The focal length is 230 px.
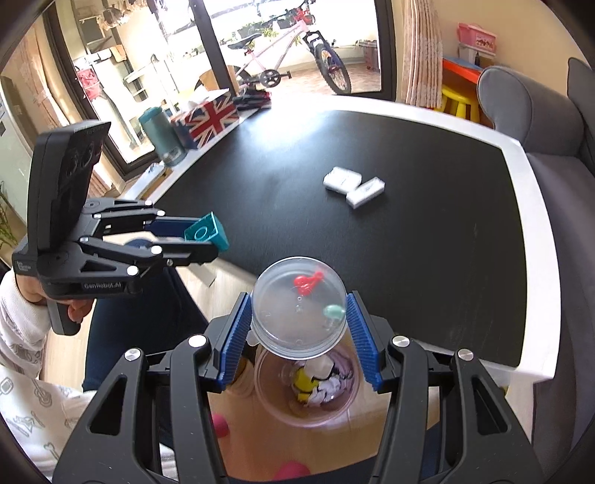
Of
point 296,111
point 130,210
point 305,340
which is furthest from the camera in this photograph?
point 296,111

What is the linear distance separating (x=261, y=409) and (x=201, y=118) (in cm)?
79.2

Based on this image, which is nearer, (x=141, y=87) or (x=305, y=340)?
(x=305, y=340)

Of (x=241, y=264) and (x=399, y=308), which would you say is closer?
(x=399, y=308)

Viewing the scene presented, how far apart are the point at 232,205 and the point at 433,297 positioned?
0.991 feet

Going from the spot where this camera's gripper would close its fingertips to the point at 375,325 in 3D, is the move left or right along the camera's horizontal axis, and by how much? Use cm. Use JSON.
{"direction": "right", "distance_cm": 3.2}

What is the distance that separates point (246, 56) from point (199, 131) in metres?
1.302

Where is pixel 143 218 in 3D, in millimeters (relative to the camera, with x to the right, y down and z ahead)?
(-135, -21, 169)

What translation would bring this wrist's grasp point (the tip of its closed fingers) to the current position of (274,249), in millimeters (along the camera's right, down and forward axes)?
(-29, -27, 151)

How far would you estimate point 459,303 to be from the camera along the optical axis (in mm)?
192

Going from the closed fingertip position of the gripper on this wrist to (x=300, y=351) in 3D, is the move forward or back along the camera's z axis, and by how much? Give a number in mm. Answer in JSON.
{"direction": "back", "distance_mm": 26}

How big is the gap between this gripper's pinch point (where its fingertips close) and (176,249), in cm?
9.6

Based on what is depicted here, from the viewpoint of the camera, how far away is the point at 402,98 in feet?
3.755

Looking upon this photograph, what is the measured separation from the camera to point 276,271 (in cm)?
12.4

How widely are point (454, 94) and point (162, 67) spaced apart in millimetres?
3150

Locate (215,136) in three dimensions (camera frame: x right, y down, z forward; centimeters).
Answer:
(-21.1, -27.3, 52.4)

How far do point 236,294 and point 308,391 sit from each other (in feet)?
1.336

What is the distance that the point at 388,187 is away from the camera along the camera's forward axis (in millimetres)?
304

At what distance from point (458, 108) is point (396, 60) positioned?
51.6 centimetres

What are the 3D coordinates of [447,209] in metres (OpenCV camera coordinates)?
(0.206, -0.044, 0.262)

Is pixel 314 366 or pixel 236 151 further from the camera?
pixel 314 366

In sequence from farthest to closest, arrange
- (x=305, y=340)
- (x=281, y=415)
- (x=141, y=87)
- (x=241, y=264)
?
(x=141, y=87) → (x=281, y=415) → (x=241, y=264) → (x=305, y=340)

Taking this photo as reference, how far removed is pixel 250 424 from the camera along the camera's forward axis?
496 millimetres

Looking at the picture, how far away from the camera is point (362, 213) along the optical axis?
0.285 metres

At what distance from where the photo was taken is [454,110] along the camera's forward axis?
3.265 feet

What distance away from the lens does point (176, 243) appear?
0.491 feet

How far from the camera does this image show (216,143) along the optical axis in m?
0.498
